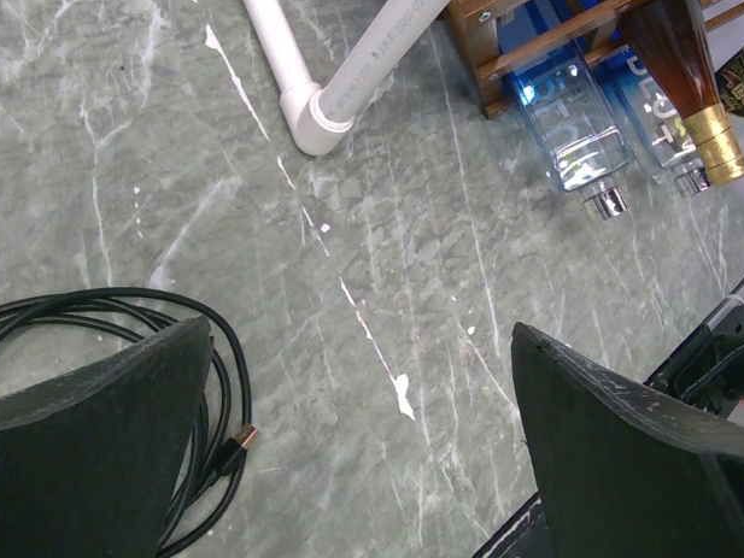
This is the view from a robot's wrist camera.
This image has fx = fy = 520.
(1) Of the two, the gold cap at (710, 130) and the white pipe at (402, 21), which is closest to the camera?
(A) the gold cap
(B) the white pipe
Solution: (B) the white pipe
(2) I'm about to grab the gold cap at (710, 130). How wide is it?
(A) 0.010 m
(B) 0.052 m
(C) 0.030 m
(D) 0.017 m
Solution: (C) 0.030 m
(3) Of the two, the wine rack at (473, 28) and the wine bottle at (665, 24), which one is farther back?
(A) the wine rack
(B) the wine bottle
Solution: (B) the wine bottle
